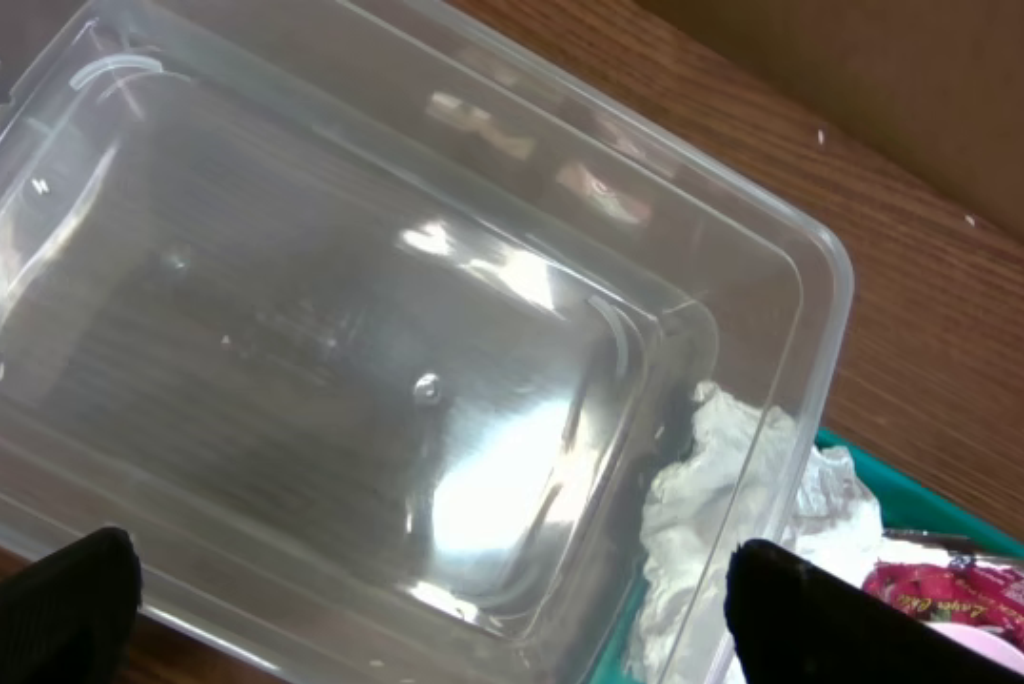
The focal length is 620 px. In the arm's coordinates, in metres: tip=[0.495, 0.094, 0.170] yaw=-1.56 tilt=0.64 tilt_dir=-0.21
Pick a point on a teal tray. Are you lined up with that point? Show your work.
Teal tray: pixel (918, 507)
Spot straight below the gripper: (366, 489)
Error right in the picture ~ 0.260 m
Error up in the picture ~ -0.009 m
Picture right, in the arm's axes = (cos(yaw), sin(yaw)) = (cos(-1.56), sin(-1.56)) = (0.011, -1.000)
Picture up, in the arm's axes = (-sin(yaw), cos(yaw)) = (1.000, 0.011)
Move = error right * picture right + error up * picture up = 0.260 * (0.011, -1.000) + (-0.009) * (1.000, 0.011) = (-0.006, -0.260) m
Target = tip + move = (0.495, 0.094) + (-0.006, -0.260) = (0.489, -0.166) m
Length of the move = sqrt((-0.006)**2 + (-0.260)**2) = 0.260 m
Lined up (within 0.02 m)? 0.260 >= 0.02, so no
